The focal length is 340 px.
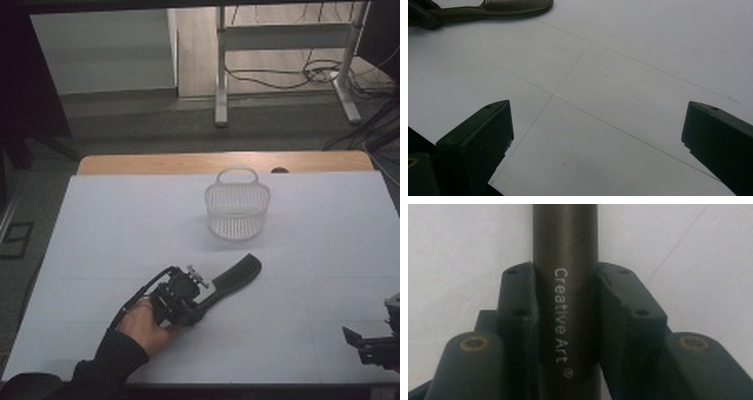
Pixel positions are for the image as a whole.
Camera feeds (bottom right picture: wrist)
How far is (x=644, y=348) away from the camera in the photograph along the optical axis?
0.260ft

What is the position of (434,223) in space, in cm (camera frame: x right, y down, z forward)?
(-4.7, -2.5, 10.7)

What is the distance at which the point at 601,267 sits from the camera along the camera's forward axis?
0.098 m

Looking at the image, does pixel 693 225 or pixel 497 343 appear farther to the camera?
pixel 693 225

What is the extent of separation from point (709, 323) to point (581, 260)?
5.7 centimetres

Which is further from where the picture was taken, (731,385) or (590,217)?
(590,217)

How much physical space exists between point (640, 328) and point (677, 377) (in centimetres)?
1.3

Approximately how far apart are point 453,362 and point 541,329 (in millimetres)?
25

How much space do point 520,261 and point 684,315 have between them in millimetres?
57

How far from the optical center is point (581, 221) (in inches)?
3.55

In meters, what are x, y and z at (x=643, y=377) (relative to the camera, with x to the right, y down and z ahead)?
(0.015, 0.018, 0.083)

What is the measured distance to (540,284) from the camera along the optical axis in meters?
0.090

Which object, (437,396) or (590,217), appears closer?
(437,396)

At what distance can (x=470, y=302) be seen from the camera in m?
0.107

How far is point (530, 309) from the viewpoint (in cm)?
7.8

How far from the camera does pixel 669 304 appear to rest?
11.9 centimetres

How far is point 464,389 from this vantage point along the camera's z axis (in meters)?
0.062
